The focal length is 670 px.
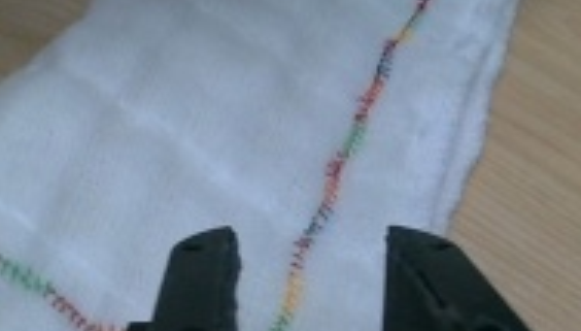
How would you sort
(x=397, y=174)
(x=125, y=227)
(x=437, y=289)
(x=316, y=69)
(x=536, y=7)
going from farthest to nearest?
(x=536, y=7), (x=316, y=69), (x=397, y=174), (x=125, y=227), (x=437, y=289)

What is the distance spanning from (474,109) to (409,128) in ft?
0.089

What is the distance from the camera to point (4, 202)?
0.547 feet

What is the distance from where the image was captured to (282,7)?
243 mm

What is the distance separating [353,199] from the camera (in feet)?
0.654

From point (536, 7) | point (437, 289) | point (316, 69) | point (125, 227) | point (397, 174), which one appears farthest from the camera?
point (536, 7)

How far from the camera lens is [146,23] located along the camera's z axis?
224 mm

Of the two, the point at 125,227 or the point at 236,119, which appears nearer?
the point at 125,227

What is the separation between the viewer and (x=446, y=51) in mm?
241

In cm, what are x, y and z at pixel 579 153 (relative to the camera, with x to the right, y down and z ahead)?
(9.5, -0.4, 22.8)

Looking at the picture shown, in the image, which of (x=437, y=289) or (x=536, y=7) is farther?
(x=536, y=7)

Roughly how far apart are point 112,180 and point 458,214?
102 mm

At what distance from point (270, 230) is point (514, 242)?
0.073m

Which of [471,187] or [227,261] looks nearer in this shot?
[227,261]

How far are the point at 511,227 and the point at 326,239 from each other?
5.8 centimetres

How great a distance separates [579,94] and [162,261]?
162 millimetres

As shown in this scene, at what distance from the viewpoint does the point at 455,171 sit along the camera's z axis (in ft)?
0.701

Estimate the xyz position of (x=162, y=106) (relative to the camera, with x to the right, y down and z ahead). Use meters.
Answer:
(-0.039, -0.017, 0.202)

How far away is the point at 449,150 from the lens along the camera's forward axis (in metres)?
0.217

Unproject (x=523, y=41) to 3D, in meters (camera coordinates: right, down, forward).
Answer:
(0.087, -0.046, 0.262)

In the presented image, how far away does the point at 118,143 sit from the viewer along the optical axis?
0.624 ft

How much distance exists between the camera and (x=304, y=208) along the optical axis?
195 mm

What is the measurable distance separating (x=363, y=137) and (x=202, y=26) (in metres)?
0.066
